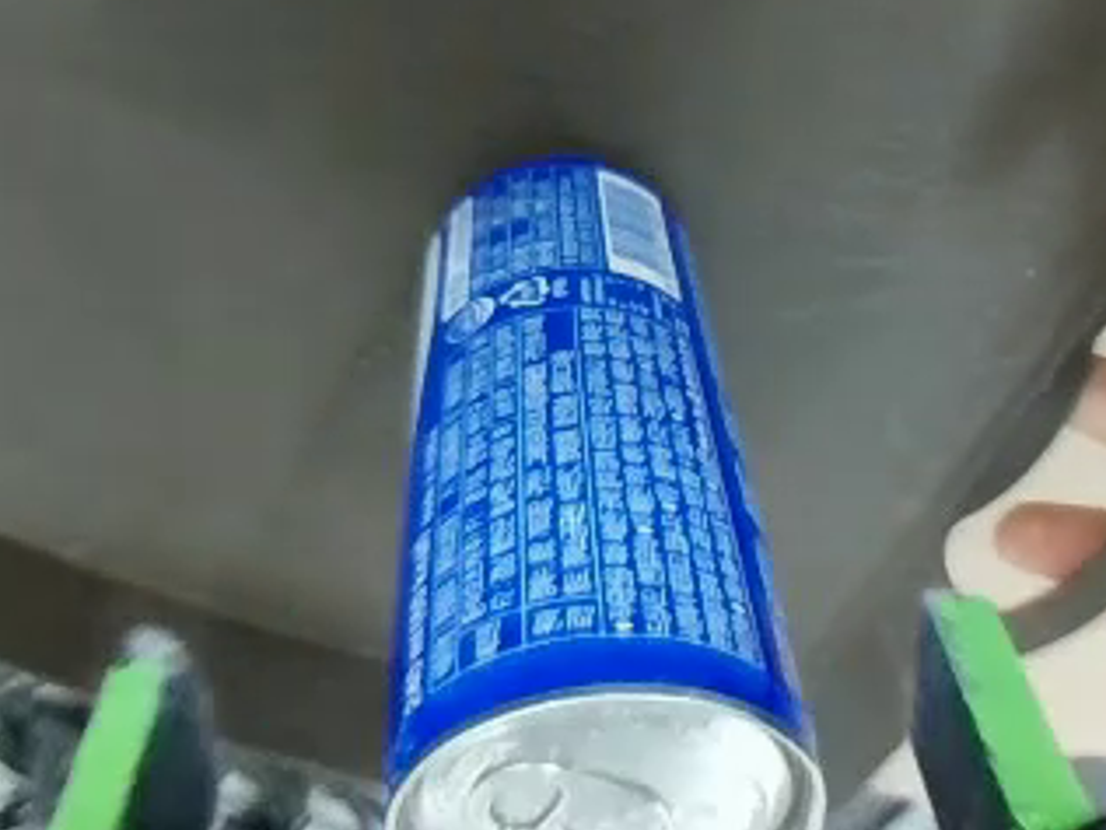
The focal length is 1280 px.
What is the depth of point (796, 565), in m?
0.306
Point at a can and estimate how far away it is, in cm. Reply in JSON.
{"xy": [603, 768], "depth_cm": 13.6}
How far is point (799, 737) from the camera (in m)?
0.140
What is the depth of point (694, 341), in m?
0.199
